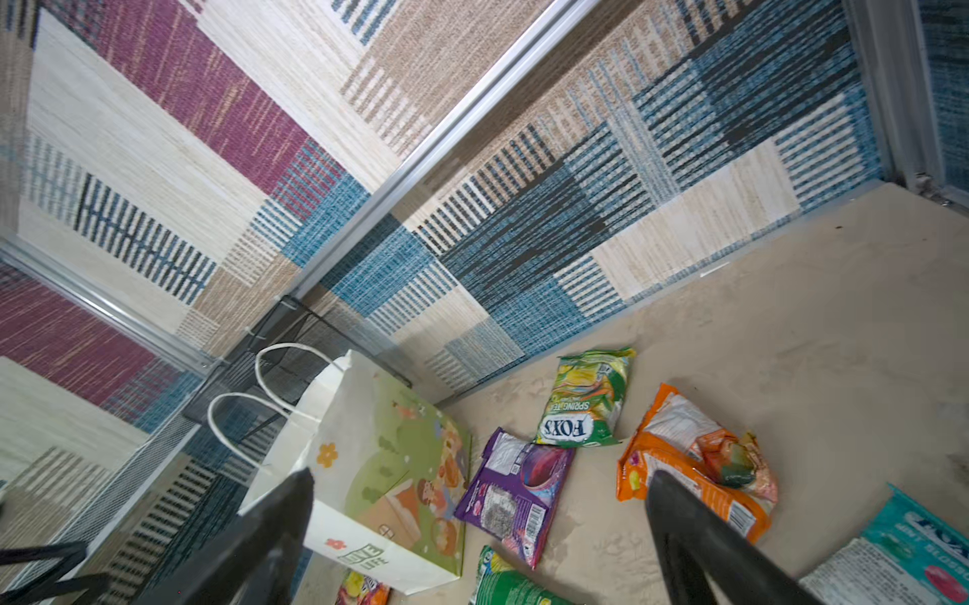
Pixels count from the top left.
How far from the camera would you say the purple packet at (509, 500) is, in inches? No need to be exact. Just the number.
18
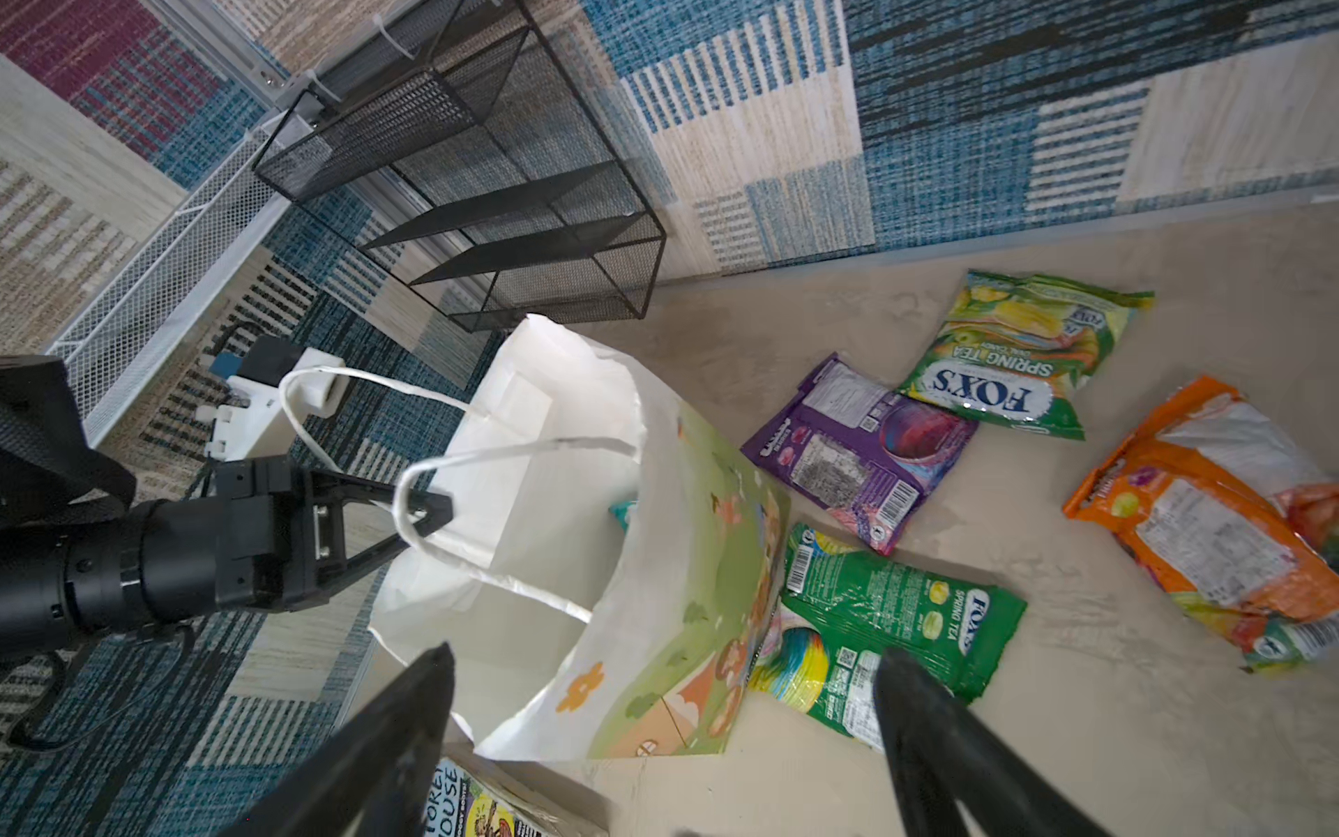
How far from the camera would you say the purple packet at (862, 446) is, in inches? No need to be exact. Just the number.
16
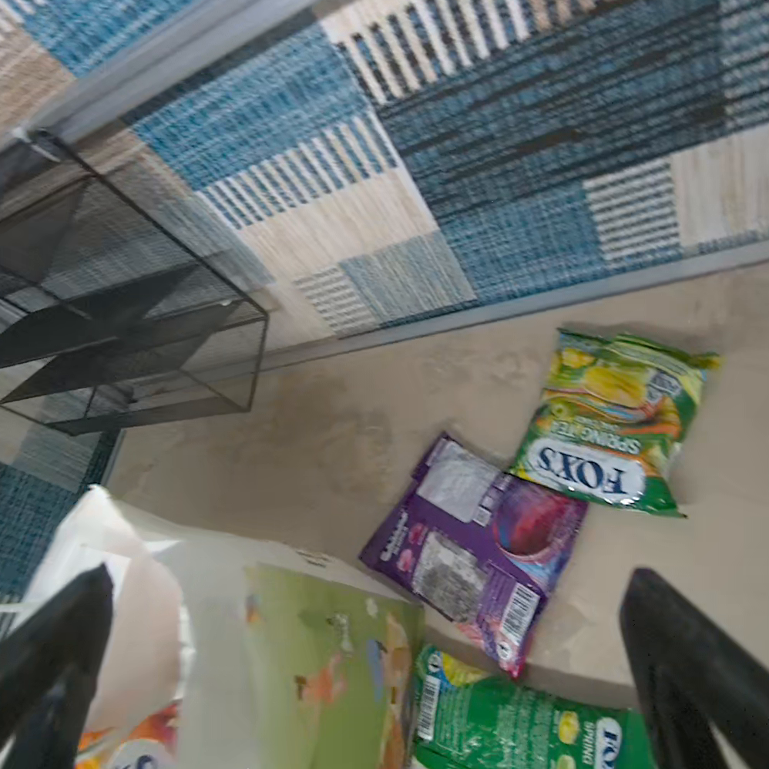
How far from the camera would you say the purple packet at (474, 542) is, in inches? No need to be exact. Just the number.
17
